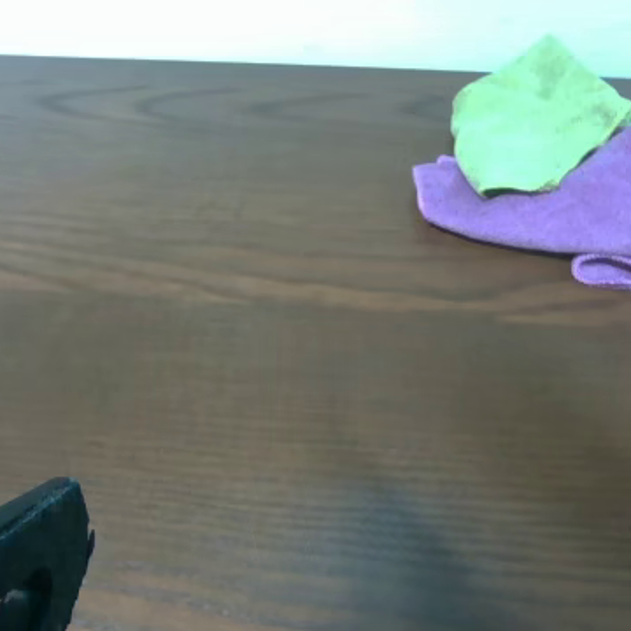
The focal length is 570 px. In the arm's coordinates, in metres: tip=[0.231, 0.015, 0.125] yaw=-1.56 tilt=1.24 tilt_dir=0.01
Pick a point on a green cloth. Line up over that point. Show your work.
Green cloth: pixel (540, 113)
Spot straight below the gripper: below the picture
Offset right in the picture ≈ 0.134 m
Offset up in the picture ≈ 0.360 m
Picture right, in the arm's axes = (cos(yaw), sin(yaw)) = (cos(-1.56), sin(-1.56)) = (0.011, -1.000)
Picture up, in the arm's axes = (-sin(yaw), cos(yaw)) = (1.000, 0.011)
Move = offset right × picture right + offset up × picture up = 0.134 × (0.011, -1.000) + 0.360 × (1.000, 0.011) = (0.361, -0.130) m
Goal = tip + move = (0.231, 0.015) + (0.361, -0.130) = (0.592, -0.115) m
Length of the move = √(0.361² + (-0.130)²) = 0.384 m
Lined up before the move (within 0.02 m)? 0.384 ≥ 0.02, so no
